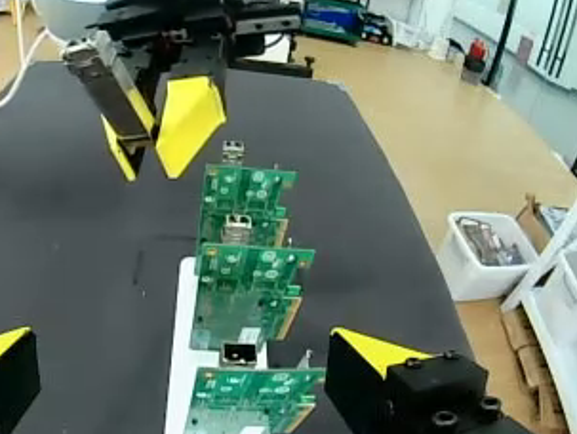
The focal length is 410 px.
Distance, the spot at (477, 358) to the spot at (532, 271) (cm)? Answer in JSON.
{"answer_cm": 40.1}
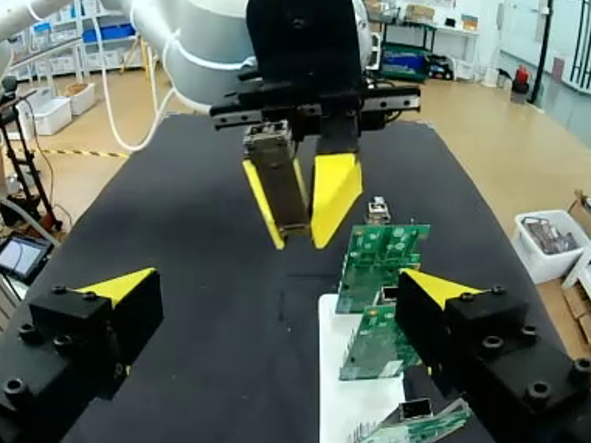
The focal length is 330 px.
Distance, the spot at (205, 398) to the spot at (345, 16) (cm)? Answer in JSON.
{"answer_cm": 33.0}
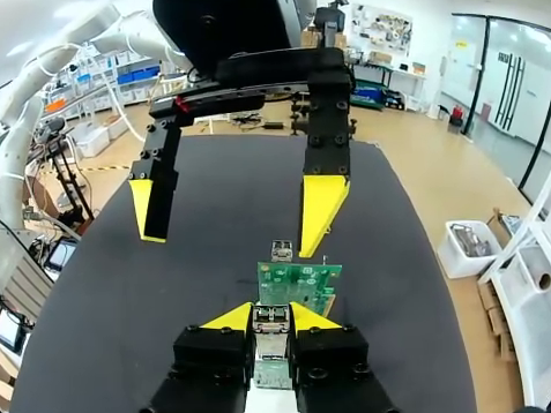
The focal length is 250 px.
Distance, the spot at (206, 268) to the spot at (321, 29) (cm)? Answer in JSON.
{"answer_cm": 250.5}
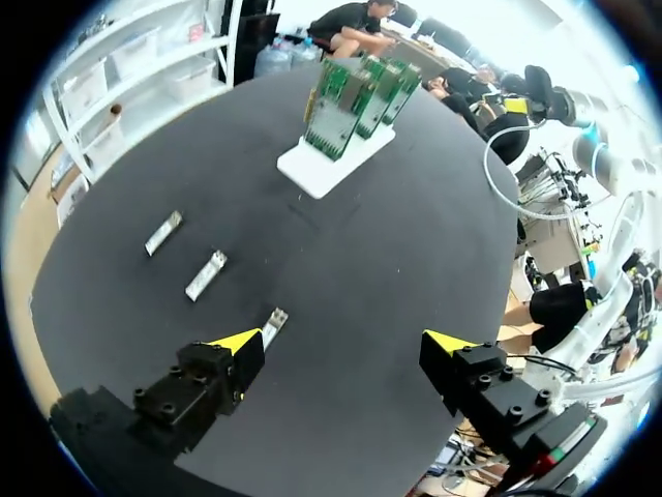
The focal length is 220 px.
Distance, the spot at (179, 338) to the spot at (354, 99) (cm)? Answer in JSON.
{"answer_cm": 29.1}
